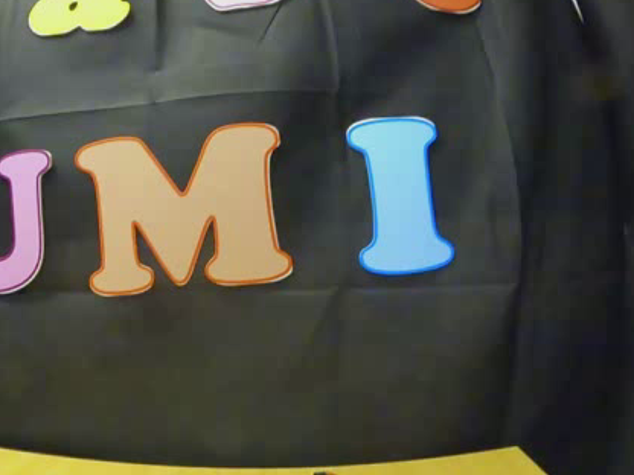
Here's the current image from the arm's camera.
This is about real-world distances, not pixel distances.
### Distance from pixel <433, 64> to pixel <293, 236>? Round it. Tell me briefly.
The distance from pixel <293, 236> to pixel <433, 64> is 44 centimetres.

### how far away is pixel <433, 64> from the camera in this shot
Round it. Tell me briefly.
The scene depth at pixel <433, 64> is 85 centimetres.

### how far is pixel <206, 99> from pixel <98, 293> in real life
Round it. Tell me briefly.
The distance separating pixel <98, 293> and pixel <206, 99> is roughly 41 centimetres.

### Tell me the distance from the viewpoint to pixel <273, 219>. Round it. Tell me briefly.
The z-distance from the camera to pixel <273, 219> is 79 centimetres.

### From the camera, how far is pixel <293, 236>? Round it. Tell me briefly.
The distance from the camera to pixel <293, 236> is 79 centimetres.

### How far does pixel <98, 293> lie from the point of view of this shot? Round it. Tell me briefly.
Measured from the camera, pixel <98, 293> is 76 centimetres away.

